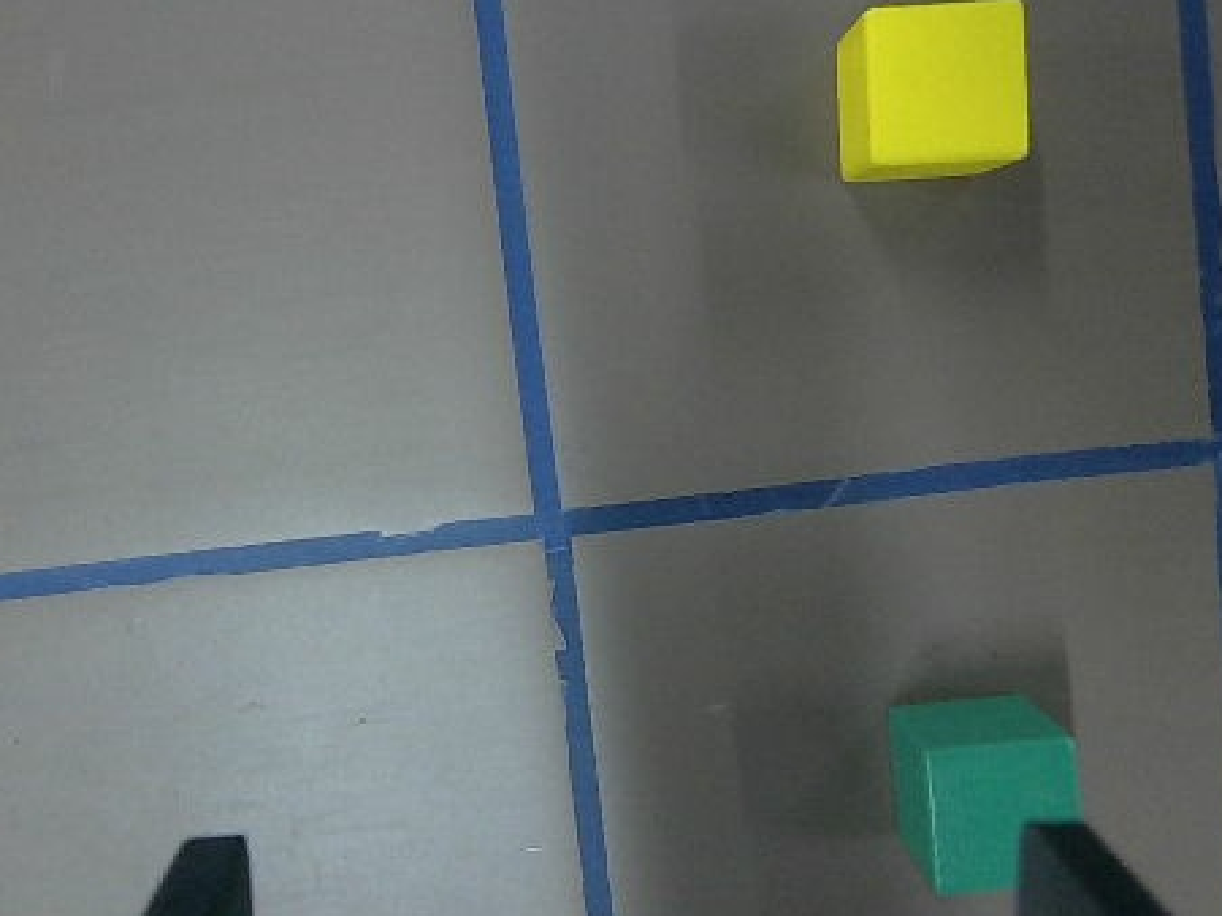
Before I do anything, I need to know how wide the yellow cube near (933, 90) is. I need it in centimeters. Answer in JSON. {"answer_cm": 6.3}
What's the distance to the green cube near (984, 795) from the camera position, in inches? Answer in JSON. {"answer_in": 16.1}
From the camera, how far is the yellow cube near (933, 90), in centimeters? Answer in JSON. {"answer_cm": 39.3}
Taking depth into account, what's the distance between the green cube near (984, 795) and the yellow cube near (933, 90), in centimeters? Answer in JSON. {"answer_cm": 22.6}
